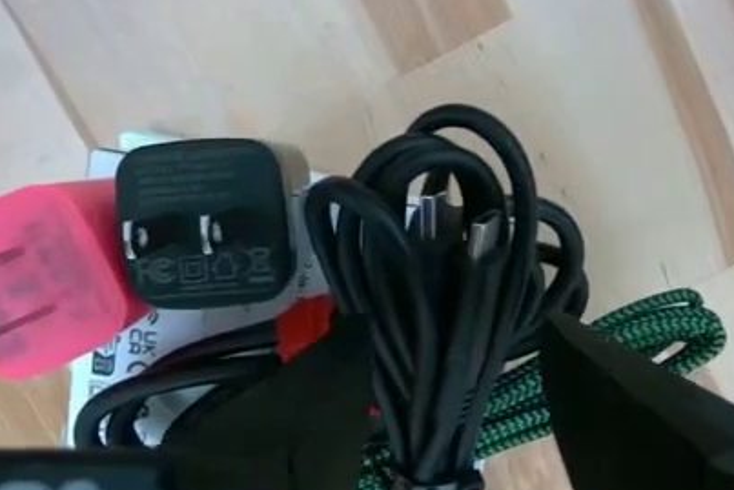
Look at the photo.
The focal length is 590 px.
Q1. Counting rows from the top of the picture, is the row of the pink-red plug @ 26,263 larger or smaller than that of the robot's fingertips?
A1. Smaller.

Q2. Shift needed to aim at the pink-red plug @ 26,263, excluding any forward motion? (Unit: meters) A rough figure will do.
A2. Left by 0.08 m, up by 0.01 m.

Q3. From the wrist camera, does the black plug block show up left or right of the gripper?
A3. Left.

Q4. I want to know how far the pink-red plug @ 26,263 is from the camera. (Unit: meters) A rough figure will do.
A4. 0.11 m.

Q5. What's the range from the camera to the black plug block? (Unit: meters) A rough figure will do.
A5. 0.11 m.

